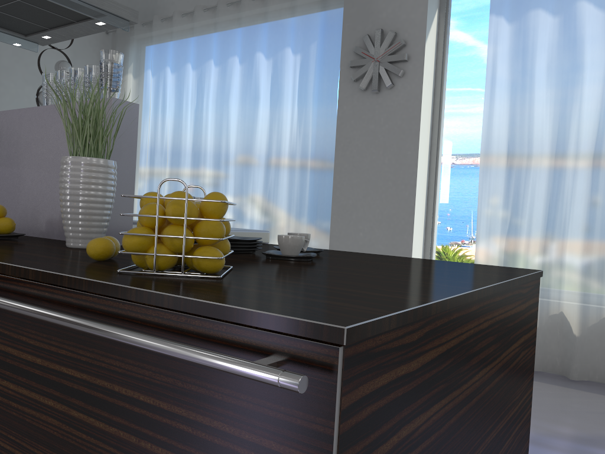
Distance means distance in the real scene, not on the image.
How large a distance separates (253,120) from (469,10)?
214cm

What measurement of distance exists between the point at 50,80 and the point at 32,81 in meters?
4.47

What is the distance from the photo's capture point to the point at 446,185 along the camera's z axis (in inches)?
166

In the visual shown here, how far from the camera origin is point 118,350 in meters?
0.80

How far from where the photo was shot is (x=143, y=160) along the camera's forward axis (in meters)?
5.96

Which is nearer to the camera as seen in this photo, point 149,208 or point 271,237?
point 149,208

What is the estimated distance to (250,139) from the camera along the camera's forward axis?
5094 mm

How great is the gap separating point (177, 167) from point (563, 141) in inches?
148

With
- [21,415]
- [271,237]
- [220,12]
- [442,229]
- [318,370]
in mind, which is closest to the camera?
[318,370]

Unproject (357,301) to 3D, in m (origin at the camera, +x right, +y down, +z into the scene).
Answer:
(0.08, 0.11, 0.77)

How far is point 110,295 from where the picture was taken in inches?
31.9

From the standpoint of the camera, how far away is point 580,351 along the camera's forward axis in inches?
136

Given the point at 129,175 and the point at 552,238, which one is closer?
the point at 129,175

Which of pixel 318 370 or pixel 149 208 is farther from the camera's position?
pixel 149 208

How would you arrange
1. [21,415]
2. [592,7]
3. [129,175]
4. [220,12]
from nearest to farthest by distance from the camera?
[21,415] < [129,175] < [592,7] < [220,12]

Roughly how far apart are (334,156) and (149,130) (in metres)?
2.41

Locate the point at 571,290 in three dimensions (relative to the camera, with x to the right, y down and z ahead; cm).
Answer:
(180, 43, 352)

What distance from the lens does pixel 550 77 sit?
3587 millimetres

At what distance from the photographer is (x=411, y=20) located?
4.10 metres

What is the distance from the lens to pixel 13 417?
959 millimetres

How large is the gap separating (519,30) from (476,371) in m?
3.35

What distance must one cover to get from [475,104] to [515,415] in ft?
10.3

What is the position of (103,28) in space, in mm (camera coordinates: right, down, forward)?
(-1191, -1184, 3129)
